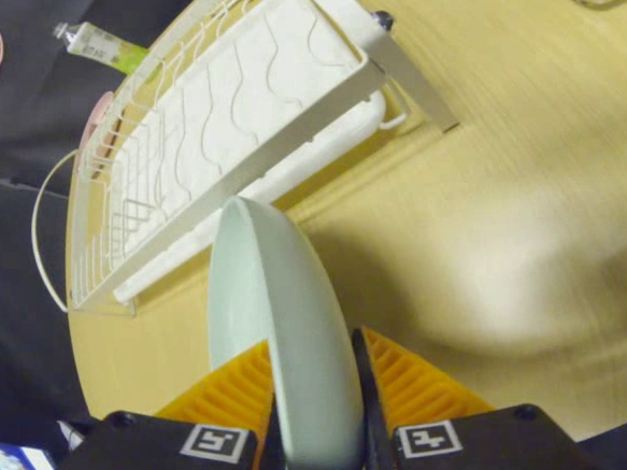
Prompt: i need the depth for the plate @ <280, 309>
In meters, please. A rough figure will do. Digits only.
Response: 0.10

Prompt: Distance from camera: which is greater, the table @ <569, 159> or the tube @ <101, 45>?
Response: tube

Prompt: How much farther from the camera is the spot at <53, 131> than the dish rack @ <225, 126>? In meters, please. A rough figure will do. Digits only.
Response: 0.41

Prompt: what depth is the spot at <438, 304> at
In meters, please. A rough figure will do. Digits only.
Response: 0.17

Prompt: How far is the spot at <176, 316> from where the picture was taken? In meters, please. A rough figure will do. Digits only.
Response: 0.32

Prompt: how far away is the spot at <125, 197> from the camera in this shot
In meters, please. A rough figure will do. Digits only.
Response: 0.41

